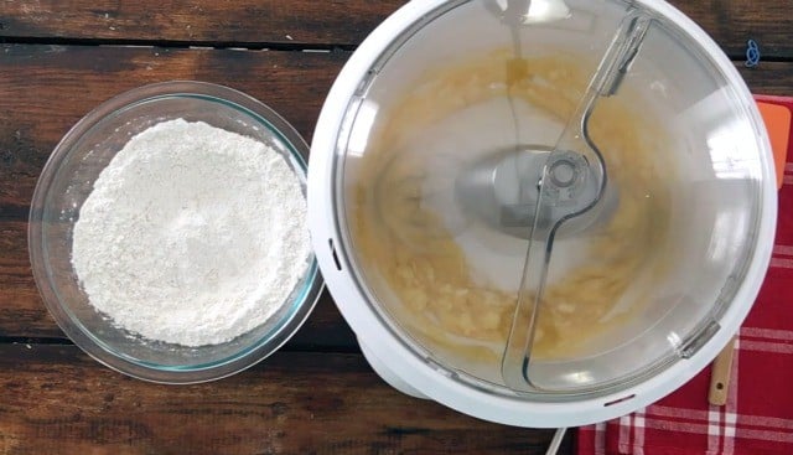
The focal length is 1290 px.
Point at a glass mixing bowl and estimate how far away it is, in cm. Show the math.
Position in the image: (78, 186)
Endpoints: (148, 87), (157, 379)
Apparent span = √((157 − 148)² + (379 − 87)²) = 292 px
Physical span ≈ 23.8 cm
Distance = focal length × physical span / apparent span = 1290 × 23.8 / 292 = 105.1 cm
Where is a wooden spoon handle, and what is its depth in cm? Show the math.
Position in the image: (721, 375)
Endpoints: (714, 404), (732, 337)
Apparent span = √((732 − 714)² + (404 − 337)²) = 69 px
Physical span ≈ 5.5 cm
Distance = focal length × physical span / apparent span = 1290 × 5.5 / 69 = 102.8 cm
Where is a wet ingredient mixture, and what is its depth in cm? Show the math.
Position in the image: (438, 232)
Endpoints: (356, 190), (663, 239)
Apparent span = √((663 − 356)² + (239 − 190)²) = 311 px
Physical span ≈ 20.2 cm
Distance = focal length × physical span / apparent span = 1290 × 20.2 / 311 = 83.8 cm
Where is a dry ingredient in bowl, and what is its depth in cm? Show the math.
Position in the image: (191, 236)
Endpoints: (77, 273), (302, 198)
Apparent span = √((302 − 77)² + (273 − 198)²) = 237 px
Physical span ≈ 19.0 cm
Distance = focal length × physical span / apparent span = 1290 × 19.0 / 237 = 103.4 cm
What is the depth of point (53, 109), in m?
1.060
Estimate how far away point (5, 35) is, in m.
1.061
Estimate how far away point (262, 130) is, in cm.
105.3
